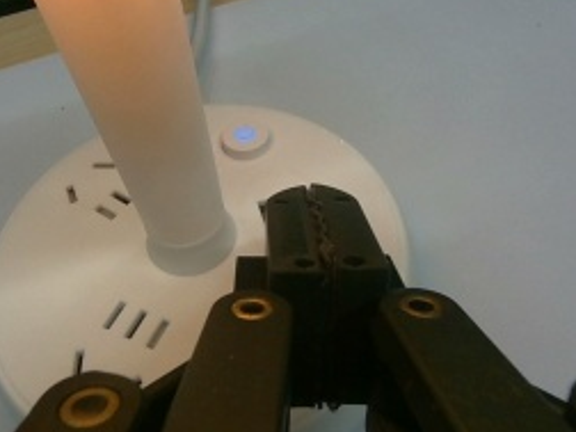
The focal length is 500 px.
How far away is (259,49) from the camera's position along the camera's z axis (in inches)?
9.47

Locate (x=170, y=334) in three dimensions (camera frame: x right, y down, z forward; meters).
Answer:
(-0.028, 0.028, 0.117)

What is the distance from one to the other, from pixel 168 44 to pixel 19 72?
195mm

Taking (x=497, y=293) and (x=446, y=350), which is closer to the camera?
(x=446, y=350)

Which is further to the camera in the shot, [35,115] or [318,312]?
[35,115]

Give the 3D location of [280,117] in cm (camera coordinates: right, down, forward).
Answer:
(-0.3, -3.3, 16.5)

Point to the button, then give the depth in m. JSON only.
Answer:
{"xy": [245, 138], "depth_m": 0.154}

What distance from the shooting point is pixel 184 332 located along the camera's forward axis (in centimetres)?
11.8

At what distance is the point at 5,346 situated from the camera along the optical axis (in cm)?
11.7

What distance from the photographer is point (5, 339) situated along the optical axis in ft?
0.388

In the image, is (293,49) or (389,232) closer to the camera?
(389,232)

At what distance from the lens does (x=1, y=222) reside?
0.584ft

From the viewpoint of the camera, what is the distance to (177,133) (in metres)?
0.097

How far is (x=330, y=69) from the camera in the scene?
0.747 feet

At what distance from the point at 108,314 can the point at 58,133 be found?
0.116m

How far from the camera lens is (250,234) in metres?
0.135
